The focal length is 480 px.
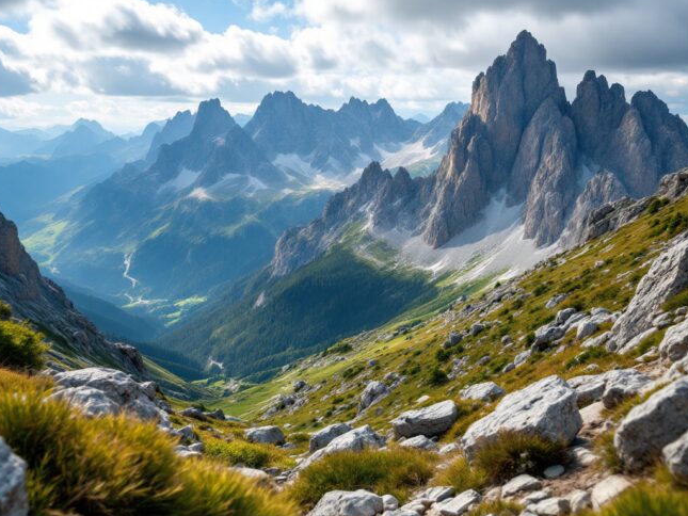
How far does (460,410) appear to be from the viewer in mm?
20451

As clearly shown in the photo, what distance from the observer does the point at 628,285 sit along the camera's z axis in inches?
1679

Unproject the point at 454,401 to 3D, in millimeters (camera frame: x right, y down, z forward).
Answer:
(5129, 6635, 22185)

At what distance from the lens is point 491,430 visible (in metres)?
12.4

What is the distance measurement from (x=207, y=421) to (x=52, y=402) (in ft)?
161

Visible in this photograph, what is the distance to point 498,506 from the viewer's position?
31.3ft

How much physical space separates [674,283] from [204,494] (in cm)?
2162

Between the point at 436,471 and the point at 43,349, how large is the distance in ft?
55.8

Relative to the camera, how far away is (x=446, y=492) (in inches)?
461

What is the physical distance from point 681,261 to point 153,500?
23.0 meters

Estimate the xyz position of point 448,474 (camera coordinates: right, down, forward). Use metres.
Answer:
(2.70, 5.62, 12.40)

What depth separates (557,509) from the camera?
28.0ft

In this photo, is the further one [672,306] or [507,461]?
[672,306]

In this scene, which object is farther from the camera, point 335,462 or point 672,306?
point 672,306

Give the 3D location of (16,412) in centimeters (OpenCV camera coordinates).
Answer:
(-450, 212, 660)

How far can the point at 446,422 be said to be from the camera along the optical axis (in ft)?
64.7

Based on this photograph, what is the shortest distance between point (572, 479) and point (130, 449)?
28.5 feet

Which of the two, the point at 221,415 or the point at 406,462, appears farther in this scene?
the point at 221,415

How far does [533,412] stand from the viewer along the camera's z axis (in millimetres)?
12038

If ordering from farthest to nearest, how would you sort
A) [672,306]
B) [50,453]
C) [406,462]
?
[672,306]
[406,462]
[50,453]

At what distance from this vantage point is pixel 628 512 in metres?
5.43

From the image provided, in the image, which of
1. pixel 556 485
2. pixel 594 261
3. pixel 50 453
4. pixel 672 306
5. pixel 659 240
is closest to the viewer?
pixel 50 453

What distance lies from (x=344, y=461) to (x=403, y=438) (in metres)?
6.61
